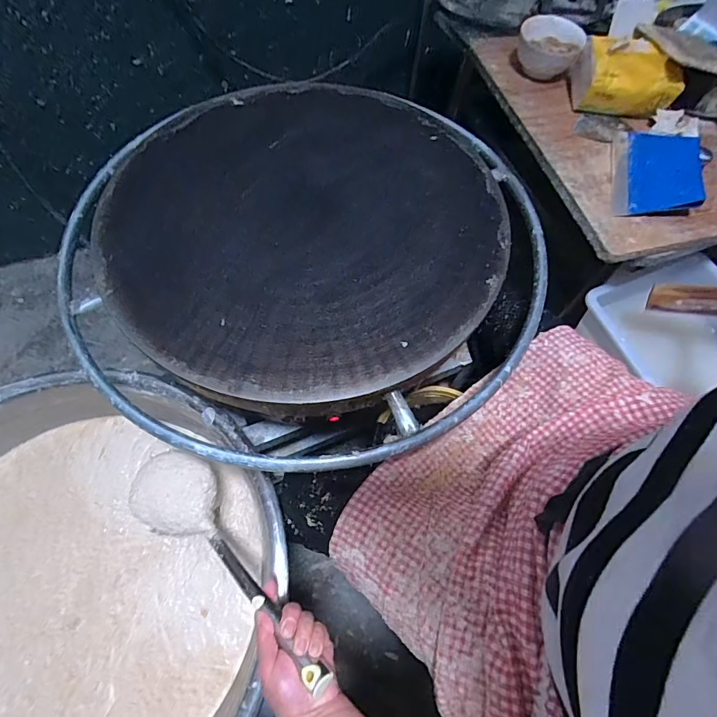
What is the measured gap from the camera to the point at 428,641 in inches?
17.08

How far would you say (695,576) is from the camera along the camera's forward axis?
206 millimetres

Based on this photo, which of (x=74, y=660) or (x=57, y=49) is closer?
(x=74, y=660)

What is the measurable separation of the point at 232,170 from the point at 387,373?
0.419 metres

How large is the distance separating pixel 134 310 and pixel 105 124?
76.2cm

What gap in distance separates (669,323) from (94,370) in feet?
3.190

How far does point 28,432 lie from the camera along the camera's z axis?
26.30 inches

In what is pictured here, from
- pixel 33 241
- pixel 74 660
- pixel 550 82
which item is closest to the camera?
pixel 74 660

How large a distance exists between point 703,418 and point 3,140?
4.388 ft

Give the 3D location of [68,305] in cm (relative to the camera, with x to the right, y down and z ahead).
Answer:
(-39.7, -7.2, 55.8)

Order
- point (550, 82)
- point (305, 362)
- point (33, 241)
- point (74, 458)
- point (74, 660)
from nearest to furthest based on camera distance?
point (305, 362) < point (74, 660) < point (74, 458) < point (550, 82) < point (33, 241)

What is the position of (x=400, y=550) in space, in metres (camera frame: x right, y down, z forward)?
(0.048, 0.220, 0.468)

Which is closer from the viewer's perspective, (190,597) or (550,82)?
(190,597)

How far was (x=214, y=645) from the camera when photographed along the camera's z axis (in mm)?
572

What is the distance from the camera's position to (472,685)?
1.325ft

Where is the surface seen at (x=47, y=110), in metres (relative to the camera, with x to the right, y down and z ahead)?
(-0.700, -0.557, 0.917)

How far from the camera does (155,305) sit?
1.709ft

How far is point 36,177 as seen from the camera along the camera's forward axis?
1001 millimetres

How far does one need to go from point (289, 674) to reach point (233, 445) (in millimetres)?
301

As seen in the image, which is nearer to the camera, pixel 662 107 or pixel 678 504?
pixel 678 504

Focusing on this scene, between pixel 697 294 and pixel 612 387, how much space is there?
0.294 metres

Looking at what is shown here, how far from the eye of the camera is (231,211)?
0.620 meters

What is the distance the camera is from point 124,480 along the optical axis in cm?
65.8
